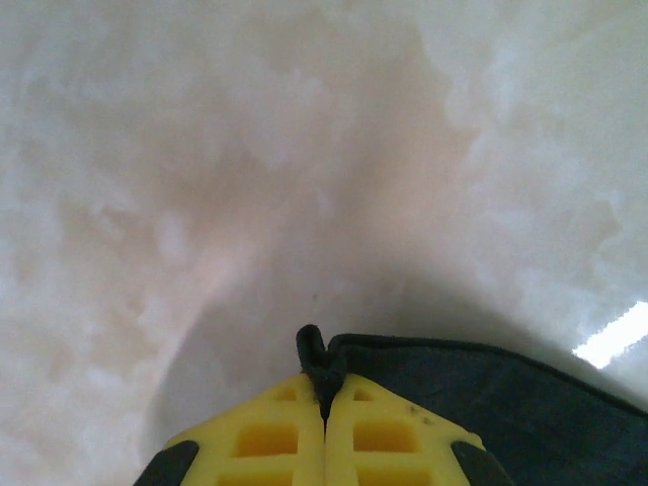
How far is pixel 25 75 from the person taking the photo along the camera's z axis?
125mm

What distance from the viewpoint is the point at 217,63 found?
109mm

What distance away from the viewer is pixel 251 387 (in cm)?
14.7

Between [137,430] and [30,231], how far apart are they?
9.4cm

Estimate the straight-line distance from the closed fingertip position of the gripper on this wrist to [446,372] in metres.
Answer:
0.04

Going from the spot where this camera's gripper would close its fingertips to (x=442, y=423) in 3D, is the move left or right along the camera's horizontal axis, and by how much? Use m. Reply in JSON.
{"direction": "right", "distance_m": 0.020}

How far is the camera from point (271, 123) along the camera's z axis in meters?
0.11

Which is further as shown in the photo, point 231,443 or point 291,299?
point 291,299

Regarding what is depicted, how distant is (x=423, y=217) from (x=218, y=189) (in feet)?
0.20

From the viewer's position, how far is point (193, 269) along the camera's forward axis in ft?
0.44

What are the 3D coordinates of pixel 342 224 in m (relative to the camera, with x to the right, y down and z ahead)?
(0.005, -0.007, 0.116)

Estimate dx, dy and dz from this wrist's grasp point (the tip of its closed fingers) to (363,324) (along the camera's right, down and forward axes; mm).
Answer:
(12, -11, 32)

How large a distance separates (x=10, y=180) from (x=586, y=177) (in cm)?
18.2

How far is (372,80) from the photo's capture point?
101 mm

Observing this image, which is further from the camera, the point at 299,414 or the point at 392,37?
the point at 392,37

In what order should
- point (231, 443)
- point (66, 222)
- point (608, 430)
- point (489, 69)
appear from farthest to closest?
point (66, 222) → point (608, 430) → point (489, 69) → point (231, 443)

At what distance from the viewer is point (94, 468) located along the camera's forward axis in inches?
7.50

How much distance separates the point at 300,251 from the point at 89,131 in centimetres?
7.8

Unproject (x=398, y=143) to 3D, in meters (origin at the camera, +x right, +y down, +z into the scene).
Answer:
(0.019, -0.027, 0.104)

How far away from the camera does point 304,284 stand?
126mm

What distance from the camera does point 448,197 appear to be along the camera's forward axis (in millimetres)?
106

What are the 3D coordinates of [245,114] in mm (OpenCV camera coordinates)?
(-22, -37, 112)

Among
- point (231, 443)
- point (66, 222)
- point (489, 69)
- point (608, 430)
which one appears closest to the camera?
point (231, 443)

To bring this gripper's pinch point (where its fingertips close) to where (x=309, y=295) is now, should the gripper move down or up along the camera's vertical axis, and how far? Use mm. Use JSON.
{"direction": "up", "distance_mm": 20}

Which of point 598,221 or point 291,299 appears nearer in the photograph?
point 598,221

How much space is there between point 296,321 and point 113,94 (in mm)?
90

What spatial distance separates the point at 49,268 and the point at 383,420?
144 millimetres
